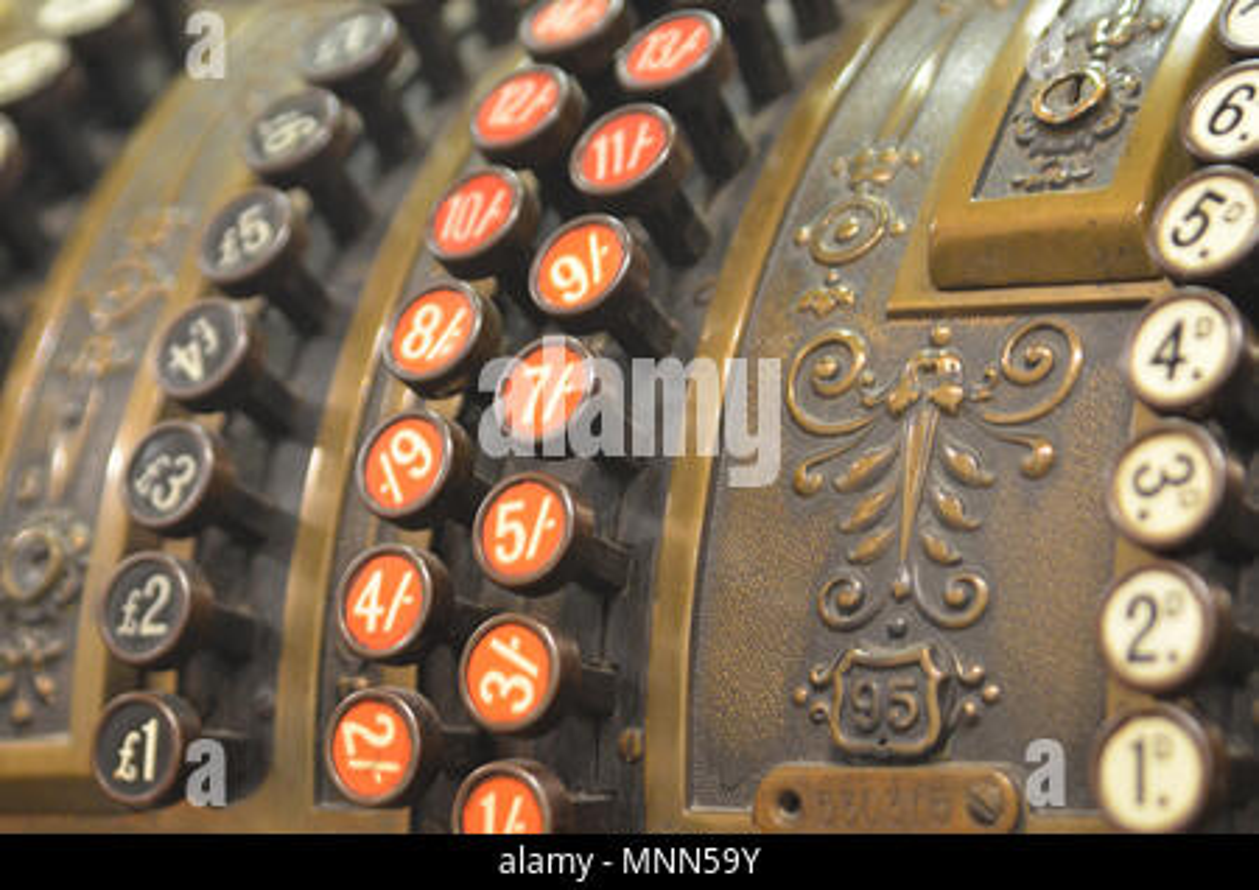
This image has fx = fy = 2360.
the key with number 8 @ x=443, y=340 to the numbered key label @ x=1156, y=628 dist ... 0.135 meters
the key with number 8 @ x=443, y=340 grip opening ... 0.020 meters
estimated width of the numbered key label @ x=1156, y=628 ... 0.018 meters
